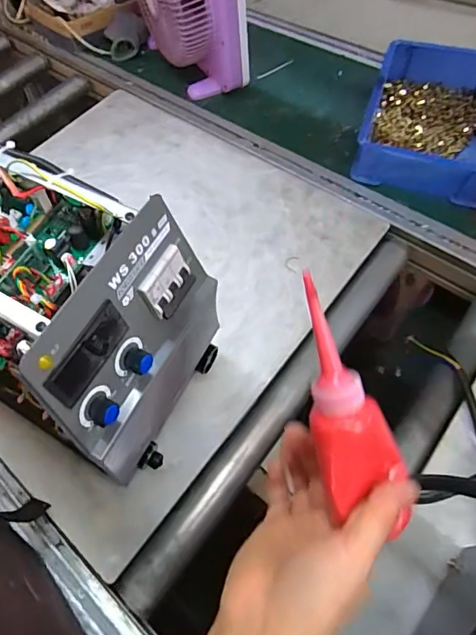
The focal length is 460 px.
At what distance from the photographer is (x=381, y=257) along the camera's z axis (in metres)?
0.709

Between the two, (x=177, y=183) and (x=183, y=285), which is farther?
(x=177, y=183)

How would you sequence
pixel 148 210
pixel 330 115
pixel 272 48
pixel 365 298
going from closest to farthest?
1. pixel 148 210
2. pixel 365 298
3. pixel 330 115
4. pixel 272 48

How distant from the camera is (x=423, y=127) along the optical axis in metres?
0.813

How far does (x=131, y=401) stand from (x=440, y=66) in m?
0.817

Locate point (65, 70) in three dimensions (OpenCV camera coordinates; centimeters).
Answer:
(-39.9, -57.1, 97.2)

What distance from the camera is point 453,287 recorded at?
0.757 meters

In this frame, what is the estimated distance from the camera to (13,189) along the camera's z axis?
0.384 metres

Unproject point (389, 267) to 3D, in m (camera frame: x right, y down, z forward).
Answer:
(0.220, -0.078, 0.710)

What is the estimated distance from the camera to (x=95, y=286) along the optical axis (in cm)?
33.3

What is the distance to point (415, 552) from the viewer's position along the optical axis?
0.536 metres

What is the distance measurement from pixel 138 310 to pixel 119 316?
2.1cm

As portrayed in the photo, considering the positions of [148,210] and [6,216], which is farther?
[6,216]

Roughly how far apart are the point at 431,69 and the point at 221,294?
1.930 ft

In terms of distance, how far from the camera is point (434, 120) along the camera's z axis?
0.818 meters

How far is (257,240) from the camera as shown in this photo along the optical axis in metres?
0.714

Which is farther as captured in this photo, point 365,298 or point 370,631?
point 365,298

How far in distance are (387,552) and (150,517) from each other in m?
0.255

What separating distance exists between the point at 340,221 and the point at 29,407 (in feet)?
1.698

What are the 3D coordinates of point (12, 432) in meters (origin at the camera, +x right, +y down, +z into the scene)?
(-0.279, 0.141, 0.565)

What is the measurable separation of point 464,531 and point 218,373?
0.305 meters

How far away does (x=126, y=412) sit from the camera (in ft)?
1.349

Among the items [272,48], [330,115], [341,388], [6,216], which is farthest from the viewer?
[272,48]
